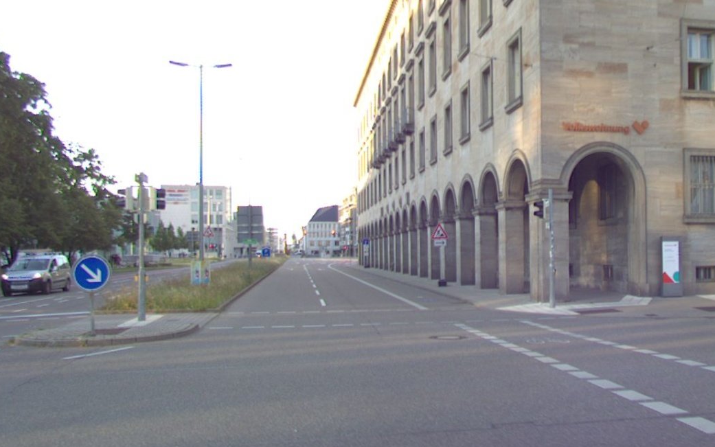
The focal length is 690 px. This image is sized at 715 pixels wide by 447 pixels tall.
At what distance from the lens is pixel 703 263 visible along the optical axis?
21348mm

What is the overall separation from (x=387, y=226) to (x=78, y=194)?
39.0 metres

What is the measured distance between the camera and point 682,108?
21543 mm

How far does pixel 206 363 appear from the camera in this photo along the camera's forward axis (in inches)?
418

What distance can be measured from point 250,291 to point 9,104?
3241 centimetres

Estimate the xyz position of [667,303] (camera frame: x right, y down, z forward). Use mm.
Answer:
(9647, 2393, 20227)

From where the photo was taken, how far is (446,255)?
117 feet

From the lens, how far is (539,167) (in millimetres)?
21256

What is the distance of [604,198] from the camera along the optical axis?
24.2 meters

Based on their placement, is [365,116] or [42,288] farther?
[365,116]

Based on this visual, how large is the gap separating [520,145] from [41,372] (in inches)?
670

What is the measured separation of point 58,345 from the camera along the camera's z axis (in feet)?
41.5

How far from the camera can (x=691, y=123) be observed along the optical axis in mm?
21539

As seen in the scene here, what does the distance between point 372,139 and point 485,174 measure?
43192 millimetres

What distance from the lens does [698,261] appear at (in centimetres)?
2138

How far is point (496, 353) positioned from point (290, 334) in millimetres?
5430

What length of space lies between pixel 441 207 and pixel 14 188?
3397 centimetres

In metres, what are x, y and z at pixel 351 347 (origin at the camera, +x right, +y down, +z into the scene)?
(-0.08, 2.15, 12.31)

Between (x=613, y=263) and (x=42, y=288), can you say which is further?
(x=42, y=288)

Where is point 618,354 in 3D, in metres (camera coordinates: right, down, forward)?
(4.13, 2.01, 10.35)

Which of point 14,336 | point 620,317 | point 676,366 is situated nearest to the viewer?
point 676,366

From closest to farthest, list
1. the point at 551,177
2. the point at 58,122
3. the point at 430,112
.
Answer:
the point at 551,177, the point at 430,112, the point at 58,122

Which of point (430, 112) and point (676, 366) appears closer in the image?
point (676, 366)
